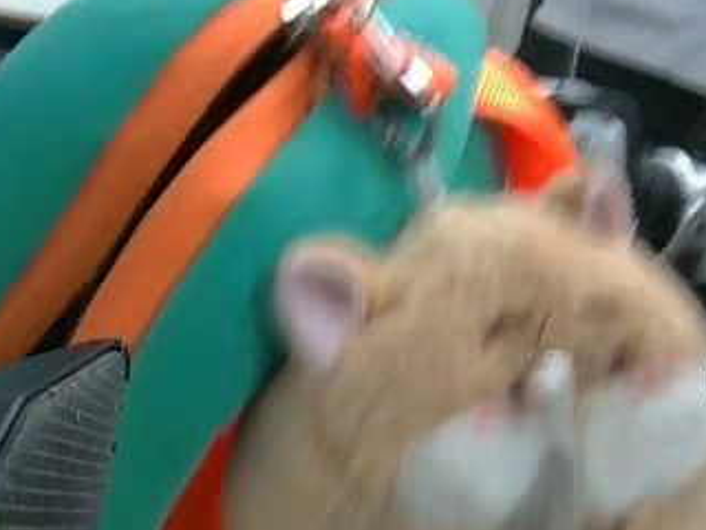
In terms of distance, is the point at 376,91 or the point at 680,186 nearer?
the point at 376,91

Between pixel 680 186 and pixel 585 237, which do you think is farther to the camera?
pixel 680 186

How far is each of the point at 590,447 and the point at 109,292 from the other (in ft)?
0.259

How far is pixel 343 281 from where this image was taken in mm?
137

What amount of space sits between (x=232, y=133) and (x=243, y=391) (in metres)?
0.042

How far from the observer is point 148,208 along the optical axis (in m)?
0.140

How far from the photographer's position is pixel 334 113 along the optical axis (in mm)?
152

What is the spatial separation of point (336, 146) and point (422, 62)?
0.073 feet

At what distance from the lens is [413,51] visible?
6.16 inches

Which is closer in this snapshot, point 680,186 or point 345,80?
point 345,80

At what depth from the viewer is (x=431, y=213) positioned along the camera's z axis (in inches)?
6.01

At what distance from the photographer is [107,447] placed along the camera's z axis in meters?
0.098

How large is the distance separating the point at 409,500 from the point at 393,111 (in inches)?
2.61

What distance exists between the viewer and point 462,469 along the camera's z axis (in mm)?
131

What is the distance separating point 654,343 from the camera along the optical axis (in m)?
0.140

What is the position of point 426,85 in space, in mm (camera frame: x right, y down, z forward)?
(13, -31, 154)

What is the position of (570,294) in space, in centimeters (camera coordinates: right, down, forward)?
(3.5, 0.5, 14.1)

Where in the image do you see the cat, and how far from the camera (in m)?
[493, 429], 0.133 m
